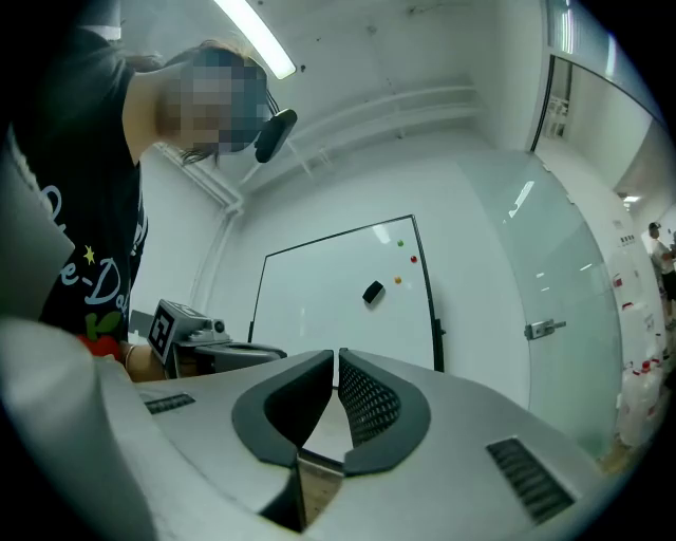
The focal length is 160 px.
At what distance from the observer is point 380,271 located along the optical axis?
30.59 inches

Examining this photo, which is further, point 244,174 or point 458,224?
point 244,174

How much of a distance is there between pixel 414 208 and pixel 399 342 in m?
1.111

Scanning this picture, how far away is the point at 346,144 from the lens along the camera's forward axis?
1.877 m

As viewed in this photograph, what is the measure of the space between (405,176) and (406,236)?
1.043 meters

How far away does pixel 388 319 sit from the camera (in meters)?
0.678

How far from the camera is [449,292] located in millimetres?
917

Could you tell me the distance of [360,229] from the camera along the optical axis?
3.035 ft

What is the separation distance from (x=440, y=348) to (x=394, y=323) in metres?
0.218

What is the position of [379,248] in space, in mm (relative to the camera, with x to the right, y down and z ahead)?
(212, -105, 823)

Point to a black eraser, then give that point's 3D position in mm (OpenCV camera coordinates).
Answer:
(373,292), at (156, 107, 721)

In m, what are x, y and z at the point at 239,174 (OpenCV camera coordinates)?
(-1.634, -1.535, 2.140)

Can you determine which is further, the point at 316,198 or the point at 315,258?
the point at 316,198

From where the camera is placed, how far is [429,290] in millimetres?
641

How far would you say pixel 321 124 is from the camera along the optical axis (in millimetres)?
1514

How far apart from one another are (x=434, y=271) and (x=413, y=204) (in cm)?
63.3

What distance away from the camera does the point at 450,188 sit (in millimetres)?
1173

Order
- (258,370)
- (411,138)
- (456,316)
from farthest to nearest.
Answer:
(411,138) > (456,316) > (258,370)

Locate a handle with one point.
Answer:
(548, 328)
